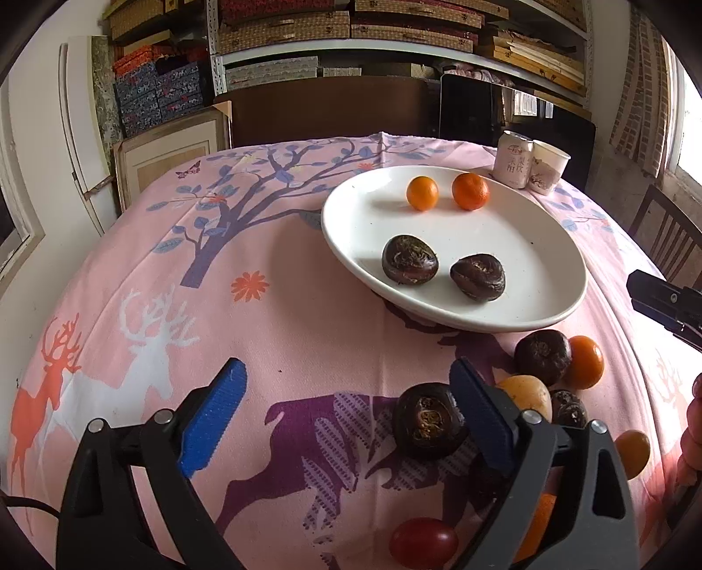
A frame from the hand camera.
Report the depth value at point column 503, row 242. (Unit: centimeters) About 24 cm
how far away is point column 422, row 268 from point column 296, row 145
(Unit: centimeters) About 42 cm
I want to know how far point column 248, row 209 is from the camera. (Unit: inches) About 12 in
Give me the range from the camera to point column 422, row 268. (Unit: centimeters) About 19 cm
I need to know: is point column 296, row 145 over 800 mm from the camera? No
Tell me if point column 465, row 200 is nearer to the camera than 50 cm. Yes
